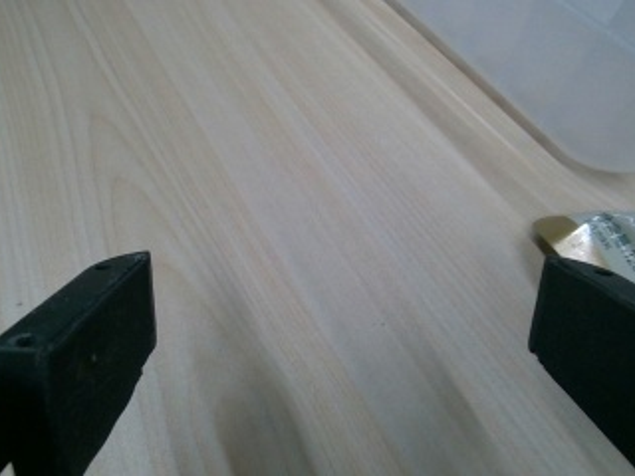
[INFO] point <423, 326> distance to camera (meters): 0.13
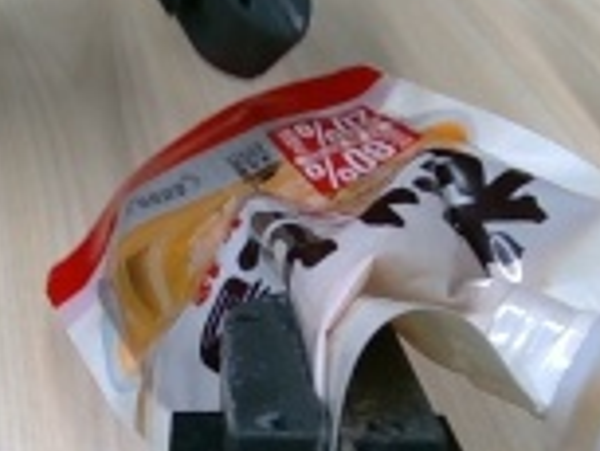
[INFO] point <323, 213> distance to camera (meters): 0.12
